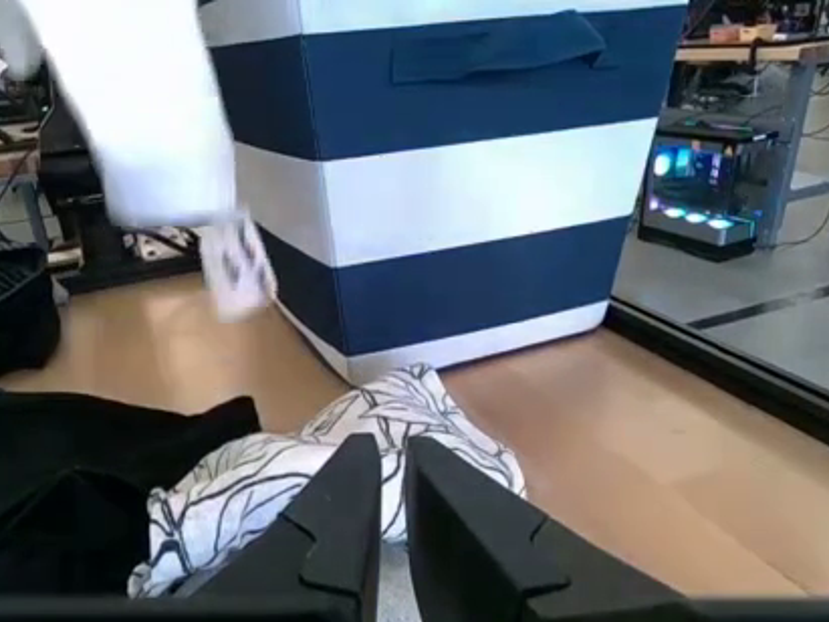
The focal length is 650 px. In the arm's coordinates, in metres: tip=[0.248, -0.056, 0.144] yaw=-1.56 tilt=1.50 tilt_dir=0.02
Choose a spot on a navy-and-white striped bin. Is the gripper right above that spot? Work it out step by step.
Navy-and-white striped bin: pixel (444, 120)
Going straight down, the gripper lands: below the image
Gap right in the image: about 0.058 m
Gap up in the image: about 0.320 m
Image right, in the arm's axes = (cos(yaw), sin(yaw)) = (cos(-1.56), sin(-1.56)) = (0.011, -1.000)
Image up, in the arm's axes = (-sin(yaw), cos(yaw)) = (1.000, 0.011)
Move = gap right * image right + gap up * image up = 0.058 * (0.011, -1.000) + 0.320 * (1.000, 0.011) = (0.321, -0.054) m
New position = tip + move = (0.248, -0.056) + (0.321, -0.054) = (0.569, -0.110) m
Distance to move = sqrt(0.321^2 + (-0.054)^2) = 0.326 m
Lined up (within 0.02 m)? 0.326 >= 0.02, so no
